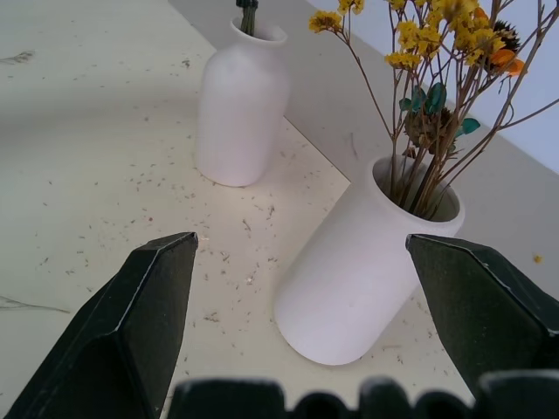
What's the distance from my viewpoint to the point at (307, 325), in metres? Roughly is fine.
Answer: roughly 0.23 metres
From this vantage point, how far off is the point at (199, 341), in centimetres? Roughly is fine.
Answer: roughly 23 centimetres
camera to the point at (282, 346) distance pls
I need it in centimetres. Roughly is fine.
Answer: roughly 25 centimetres
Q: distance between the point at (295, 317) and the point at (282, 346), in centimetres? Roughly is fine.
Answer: roughly 3 centimetres
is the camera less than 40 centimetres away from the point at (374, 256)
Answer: yes
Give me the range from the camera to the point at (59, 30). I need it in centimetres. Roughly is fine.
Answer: roughly 46 centimetres
